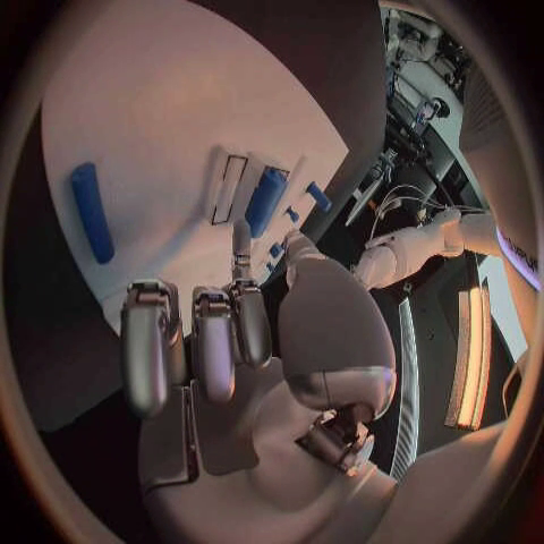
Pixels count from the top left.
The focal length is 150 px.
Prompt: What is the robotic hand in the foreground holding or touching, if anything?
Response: Possibly a blue object near its fingertips

Prompt: Depth reading at the blue peg at (266, 201) (m)?
Response: 0.136 metres

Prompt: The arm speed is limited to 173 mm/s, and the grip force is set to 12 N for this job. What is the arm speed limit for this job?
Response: 173 mm/s

Prompt: Distance of the surface at (200, 152) from the lens (m)?
Response: 0.088 metres

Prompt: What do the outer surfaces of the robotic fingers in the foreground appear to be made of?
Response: They appear to be made of smooth grey metal or hard plastic.

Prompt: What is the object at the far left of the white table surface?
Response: It is a blue, elongated, rod-like object.

Prompt: Please report the distance between the lens and the surface at (205, 169). [m]
Response: 0.101 metres

